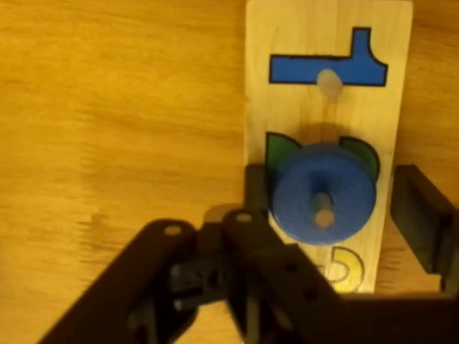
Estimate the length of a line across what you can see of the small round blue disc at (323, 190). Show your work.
Real size: about 3.6 cm
Edges: (323, 144), (323, 244)
Apparent size = 244 - 144 = 100 px
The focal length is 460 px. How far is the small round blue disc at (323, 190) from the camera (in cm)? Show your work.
Distance = focal length * real size / apparent size = 460 * 3.6 / 100 = 16.6 cm
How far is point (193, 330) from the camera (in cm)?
21.0
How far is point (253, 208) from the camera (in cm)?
13.1
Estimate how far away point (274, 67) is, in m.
0.16
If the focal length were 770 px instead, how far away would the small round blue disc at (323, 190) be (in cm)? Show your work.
Distance = focal length * real size / apparent size = 770 * 3.6 / 100 = 27.7 cm
